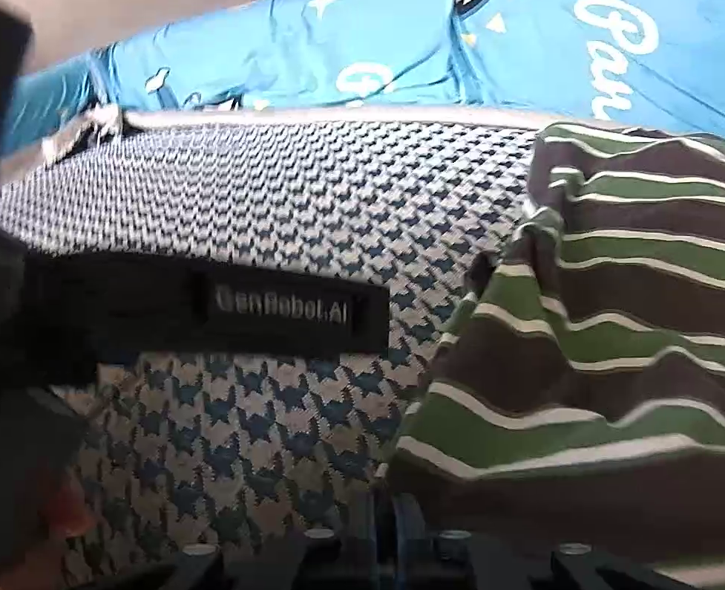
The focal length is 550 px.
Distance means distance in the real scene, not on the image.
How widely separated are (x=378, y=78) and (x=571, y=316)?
46.6 centimetres

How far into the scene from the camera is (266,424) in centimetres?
22.5

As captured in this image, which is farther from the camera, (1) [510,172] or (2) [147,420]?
(1) [510,172]

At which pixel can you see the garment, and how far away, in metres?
(652, 338), 0.217 metres

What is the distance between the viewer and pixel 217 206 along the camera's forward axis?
47.1 cm

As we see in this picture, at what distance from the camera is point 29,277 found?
97 millimetres

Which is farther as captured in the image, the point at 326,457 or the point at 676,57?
the point at 676,57

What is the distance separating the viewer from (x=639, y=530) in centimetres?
13.5

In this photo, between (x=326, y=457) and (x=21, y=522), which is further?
(x=326, y=457)

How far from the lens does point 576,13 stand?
0.475 m

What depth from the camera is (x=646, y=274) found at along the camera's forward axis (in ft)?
0.825

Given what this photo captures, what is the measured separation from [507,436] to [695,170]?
26.5cm

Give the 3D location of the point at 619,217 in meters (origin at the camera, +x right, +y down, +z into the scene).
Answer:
(0.149, -0.049, 0.298)

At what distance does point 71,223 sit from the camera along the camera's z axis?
526mm

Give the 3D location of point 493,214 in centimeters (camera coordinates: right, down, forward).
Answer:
(8.8, -5.6, 36.6)

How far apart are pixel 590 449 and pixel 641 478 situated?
0.071 feet

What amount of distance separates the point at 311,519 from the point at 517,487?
0.233ft

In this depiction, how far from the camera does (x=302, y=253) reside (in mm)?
365
